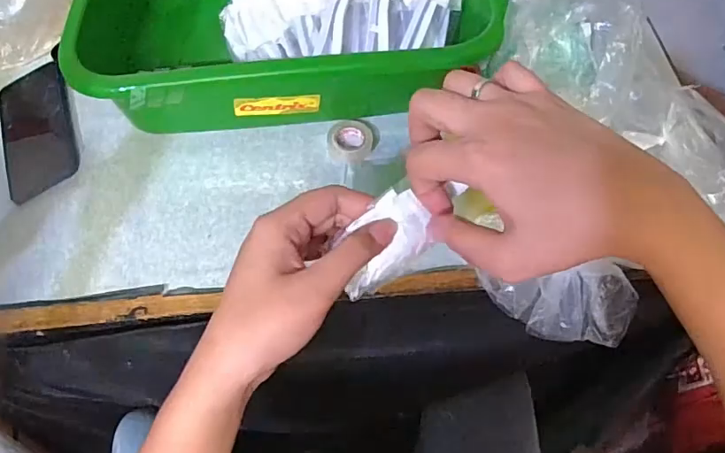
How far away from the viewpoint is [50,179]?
47.6cm

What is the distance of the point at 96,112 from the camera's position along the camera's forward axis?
0.516 m

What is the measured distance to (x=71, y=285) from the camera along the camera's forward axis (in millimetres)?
431

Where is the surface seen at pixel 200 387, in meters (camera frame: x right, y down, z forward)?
(-0.088, 0.082, 0.272)

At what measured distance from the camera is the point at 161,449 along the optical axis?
0.272 meters

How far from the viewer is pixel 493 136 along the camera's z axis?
0.805 feet

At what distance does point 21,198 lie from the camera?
463 mm

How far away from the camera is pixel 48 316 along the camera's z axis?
1.388 feet

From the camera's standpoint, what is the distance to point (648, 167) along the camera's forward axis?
0.227 meters

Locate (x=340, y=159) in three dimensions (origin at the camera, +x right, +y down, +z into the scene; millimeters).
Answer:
(-20, -61, 492)

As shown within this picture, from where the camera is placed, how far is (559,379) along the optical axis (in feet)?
2.636
